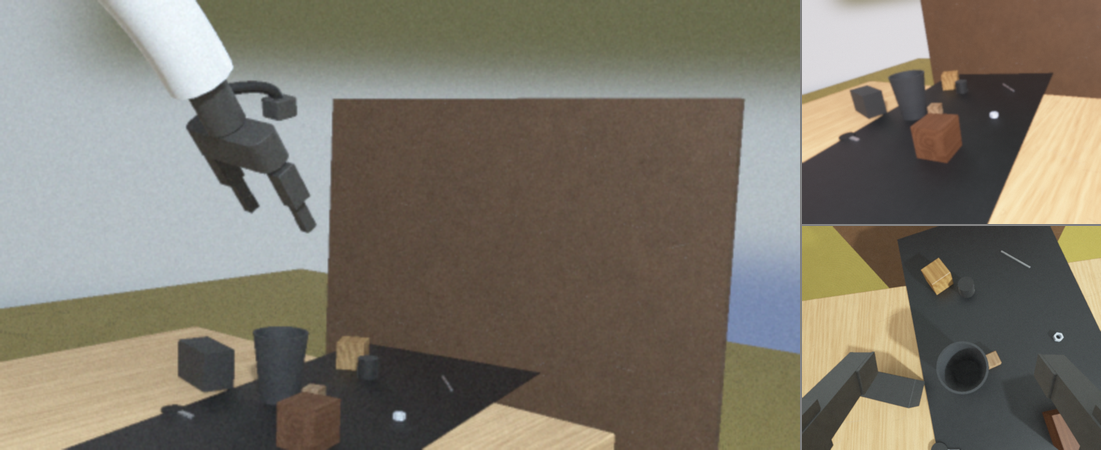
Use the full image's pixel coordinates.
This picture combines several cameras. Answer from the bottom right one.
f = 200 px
the block at 896,390 depth - 306 millimetres.
the block at 896,390 → the cube at 993,359 length - 160 millimetres.
the spot at 1014,259 depth value - 389 millimetres.
the cube at 993,359 camera distance - 324 millimetres.
depth to the cup at 962,367 - 346 millimetres.
